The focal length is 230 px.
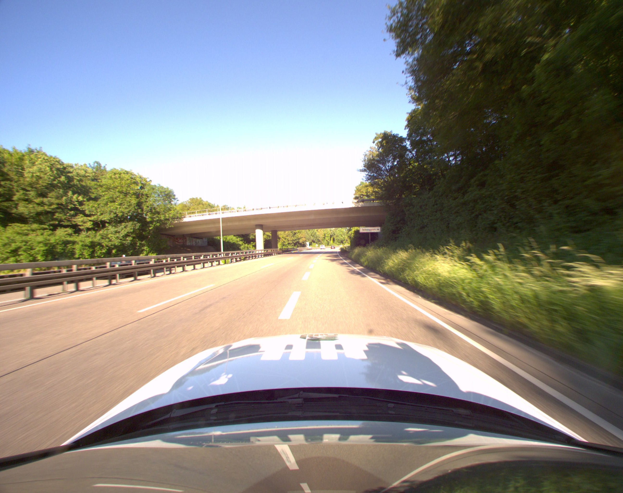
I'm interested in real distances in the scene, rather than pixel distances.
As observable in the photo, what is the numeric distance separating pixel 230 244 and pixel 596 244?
66841mm

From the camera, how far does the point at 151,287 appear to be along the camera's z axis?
9.04 metres

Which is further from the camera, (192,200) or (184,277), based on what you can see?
(192,200)

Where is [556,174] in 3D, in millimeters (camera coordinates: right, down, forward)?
(8642, -2508, 8371)

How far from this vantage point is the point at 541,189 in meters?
8.17

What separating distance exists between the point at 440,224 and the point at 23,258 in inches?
1392

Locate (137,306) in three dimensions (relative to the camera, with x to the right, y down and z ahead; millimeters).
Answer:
(-4696, 1599, 6132)

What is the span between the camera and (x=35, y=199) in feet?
89.4

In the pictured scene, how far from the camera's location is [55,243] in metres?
24.1

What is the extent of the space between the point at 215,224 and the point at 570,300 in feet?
132

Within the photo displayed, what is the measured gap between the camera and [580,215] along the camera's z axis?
6.93 meters

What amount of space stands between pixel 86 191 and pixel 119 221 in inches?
340

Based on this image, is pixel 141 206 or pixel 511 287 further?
pixel 141 206

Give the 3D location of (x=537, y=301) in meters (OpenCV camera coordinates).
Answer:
(3.60, 0.91, 3.78)

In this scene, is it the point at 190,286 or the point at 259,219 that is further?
the point at 259,219

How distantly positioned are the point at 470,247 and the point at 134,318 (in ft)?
40.8

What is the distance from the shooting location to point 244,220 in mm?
36345

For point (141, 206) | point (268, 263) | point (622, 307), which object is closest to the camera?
point (622, 307)

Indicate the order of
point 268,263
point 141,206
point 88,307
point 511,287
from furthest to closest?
point 141,206, point 268,263, point 88,307, point 511,287

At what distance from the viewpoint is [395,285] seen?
907 centimetres

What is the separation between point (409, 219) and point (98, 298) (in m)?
21.5

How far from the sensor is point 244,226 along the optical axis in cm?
3981

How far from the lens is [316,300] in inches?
261
